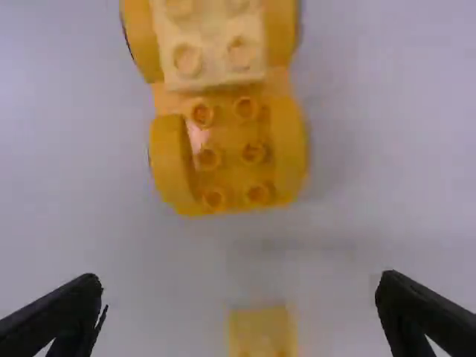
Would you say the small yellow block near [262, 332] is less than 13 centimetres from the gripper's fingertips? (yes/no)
Yes
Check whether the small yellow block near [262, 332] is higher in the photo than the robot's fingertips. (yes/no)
No
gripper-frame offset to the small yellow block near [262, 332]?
Right: 1.0 centimetres, then down: 5.3 centimetres, then forward: 2.3 centimetres
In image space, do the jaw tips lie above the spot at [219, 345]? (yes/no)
Yes
